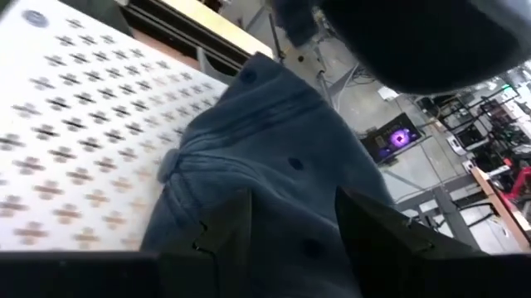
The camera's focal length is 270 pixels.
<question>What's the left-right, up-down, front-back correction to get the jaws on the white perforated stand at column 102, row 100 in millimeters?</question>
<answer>left by 91mm, up by 33mm and forward by 35mm</answer>
